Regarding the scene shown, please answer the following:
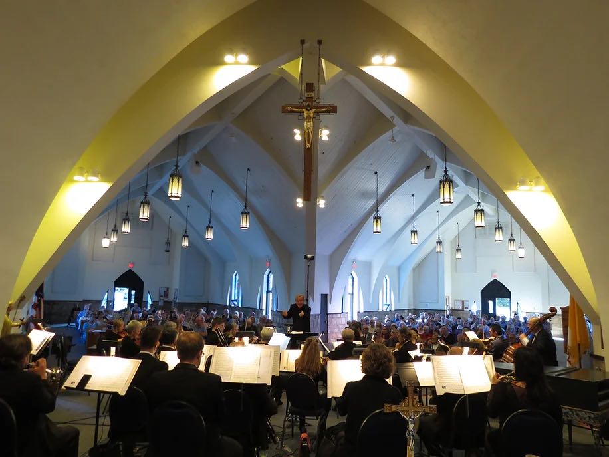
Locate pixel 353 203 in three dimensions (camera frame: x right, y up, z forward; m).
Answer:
(1.59, 0.80, 14.80)

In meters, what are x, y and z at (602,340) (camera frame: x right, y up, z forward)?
(4.44, -1.68, 6.77)

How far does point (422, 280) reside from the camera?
2577 cm

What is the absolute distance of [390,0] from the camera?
235 inches

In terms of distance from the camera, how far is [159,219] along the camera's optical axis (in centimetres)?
2472

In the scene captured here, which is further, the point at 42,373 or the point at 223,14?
the point at 223,14

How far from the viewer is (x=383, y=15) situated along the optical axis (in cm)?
695

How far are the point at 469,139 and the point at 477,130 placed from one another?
205 mm

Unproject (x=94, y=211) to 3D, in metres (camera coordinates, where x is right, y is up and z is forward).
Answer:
(-3.12, 0.25, 6.75)

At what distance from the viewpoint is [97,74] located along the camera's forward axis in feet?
16.5

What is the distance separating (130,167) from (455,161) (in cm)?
958

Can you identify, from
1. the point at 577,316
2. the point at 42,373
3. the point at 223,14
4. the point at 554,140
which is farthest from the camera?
the point at 577,316

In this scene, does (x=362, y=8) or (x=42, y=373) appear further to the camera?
(x=362, y=8)

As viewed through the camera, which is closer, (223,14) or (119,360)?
(119,360)

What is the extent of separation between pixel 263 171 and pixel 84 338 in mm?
8732

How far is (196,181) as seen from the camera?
58.1 feet

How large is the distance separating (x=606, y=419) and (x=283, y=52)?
5.99m

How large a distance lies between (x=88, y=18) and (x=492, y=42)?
13.8 ft

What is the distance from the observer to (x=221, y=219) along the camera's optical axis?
65.2 ft

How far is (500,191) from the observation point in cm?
672

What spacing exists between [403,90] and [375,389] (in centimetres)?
469

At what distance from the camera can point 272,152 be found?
41.6 feet

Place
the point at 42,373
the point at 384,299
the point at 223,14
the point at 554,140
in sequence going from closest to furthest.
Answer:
the point at 42,373 < the point at 554,140 < the point at 223,14 < the point at 384,299
